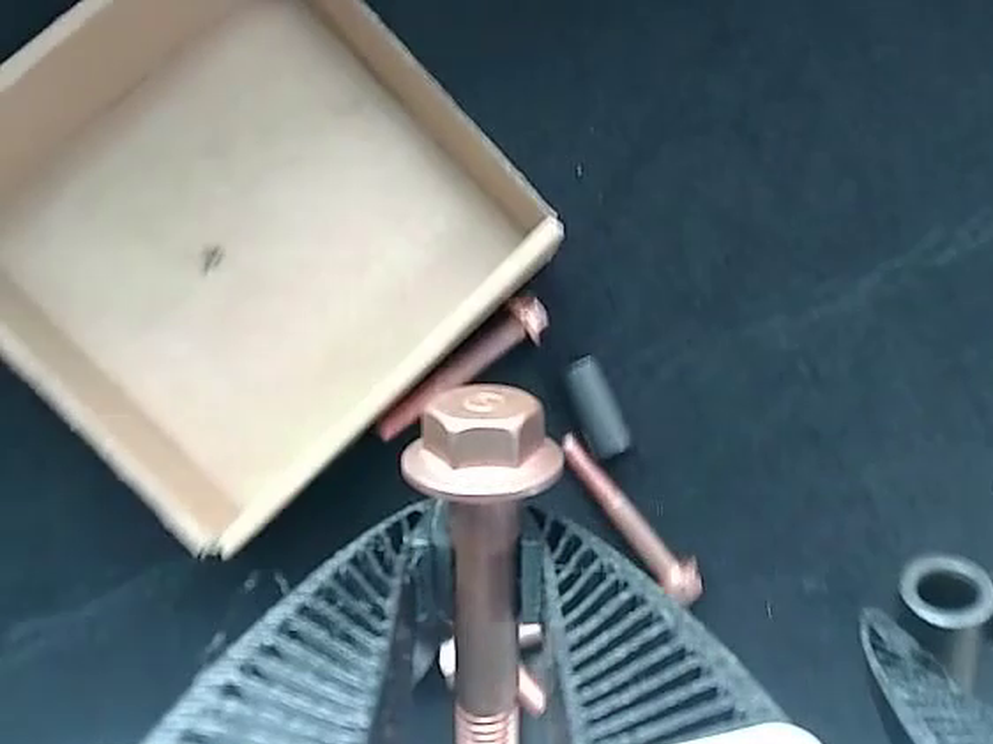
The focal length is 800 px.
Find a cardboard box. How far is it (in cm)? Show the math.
Pixel: (232, 230)
Endpoints: (40, 393), (411, 55)
Size in pixels = sqrt((411 - 40)^2 + (393 - 55)^2) = 502 px
Actual size: about 16.4 cm
Depth = focal length * actual size / size in pixels = 800 * 16.4 / 502 = 26.1 cm
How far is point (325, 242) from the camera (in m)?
0.279
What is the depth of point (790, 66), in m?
0.320
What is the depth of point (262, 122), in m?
0.277
